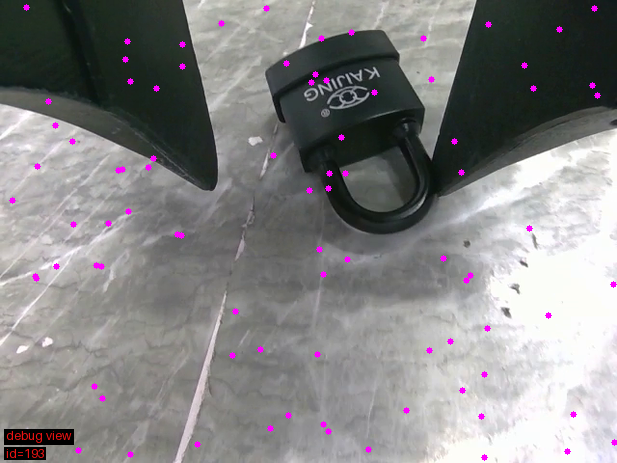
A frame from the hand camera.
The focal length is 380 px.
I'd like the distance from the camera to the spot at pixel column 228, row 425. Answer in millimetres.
124
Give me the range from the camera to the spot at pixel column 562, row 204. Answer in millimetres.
141
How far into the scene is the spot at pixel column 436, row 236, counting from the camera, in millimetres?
143
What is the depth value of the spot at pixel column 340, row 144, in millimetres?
152
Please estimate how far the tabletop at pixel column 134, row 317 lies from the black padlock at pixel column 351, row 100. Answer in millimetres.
120
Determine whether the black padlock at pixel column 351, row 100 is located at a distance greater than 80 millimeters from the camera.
Yep.
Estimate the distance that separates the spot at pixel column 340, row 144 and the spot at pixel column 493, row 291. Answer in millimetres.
79
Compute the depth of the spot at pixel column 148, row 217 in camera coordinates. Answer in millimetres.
170
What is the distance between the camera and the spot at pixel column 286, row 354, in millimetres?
132
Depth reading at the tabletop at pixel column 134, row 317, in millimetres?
148
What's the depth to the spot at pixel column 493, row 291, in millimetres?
130
